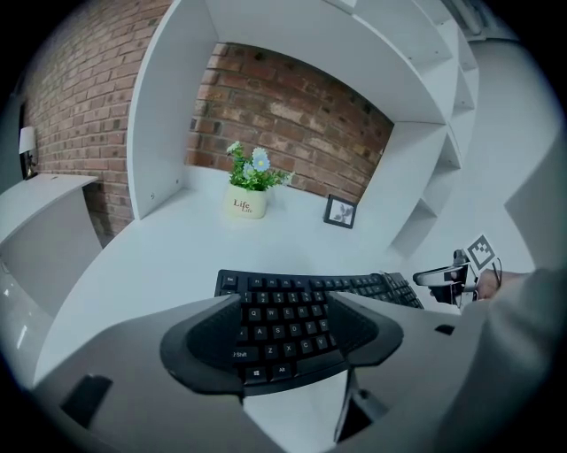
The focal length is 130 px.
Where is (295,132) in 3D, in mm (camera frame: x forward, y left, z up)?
(421, -40, 343)

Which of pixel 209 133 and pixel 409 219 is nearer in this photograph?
pixel 209 133

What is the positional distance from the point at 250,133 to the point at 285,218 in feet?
1.057

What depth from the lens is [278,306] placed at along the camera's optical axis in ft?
0.465

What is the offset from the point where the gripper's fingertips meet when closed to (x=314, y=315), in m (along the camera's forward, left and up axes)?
(0.032, -0.029, -0.052)

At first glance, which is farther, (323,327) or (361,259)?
(361,259)

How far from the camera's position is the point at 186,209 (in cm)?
29.6

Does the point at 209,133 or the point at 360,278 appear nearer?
the point at 360,278

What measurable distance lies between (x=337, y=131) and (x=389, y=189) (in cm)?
29.6

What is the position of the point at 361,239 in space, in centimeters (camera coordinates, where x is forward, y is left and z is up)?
(49.3, -30.7, -4.7)

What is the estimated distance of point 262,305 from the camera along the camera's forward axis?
13.6cm

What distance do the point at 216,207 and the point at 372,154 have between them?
0.676m

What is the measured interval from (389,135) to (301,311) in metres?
0.781

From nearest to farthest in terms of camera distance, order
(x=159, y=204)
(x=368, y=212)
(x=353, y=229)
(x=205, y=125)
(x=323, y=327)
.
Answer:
(x=323, y=327), (x=159, y=204), (x=205, y=125), (x=368, y=212), (x=353, y=229)

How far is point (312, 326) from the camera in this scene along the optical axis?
0.130m

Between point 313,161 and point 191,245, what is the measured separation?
19.40 inches

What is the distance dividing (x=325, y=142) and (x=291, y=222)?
345mm

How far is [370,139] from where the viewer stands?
18.32 inches

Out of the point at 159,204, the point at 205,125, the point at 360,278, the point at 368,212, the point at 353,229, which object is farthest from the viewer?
the point at 353,229

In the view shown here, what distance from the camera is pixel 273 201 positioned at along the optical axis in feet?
1.540

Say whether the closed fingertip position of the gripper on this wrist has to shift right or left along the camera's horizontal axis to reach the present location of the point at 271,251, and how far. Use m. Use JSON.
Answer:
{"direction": "left", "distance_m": 0.035}

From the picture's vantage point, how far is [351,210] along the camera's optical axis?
1.771 feet

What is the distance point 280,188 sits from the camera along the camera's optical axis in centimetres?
45.4

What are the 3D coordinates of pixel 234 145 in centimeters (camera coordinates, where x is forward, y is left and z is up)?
(28.1, 11.9, 19.7)

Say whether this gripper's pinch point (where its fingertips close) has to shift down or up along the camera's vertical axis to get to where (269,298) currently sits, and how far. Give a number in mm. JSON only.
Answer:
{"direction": "down", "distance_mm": 30}

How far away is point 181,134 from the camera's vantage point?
0.870ft

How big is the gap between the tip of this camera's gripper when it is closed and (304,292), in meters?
0.066
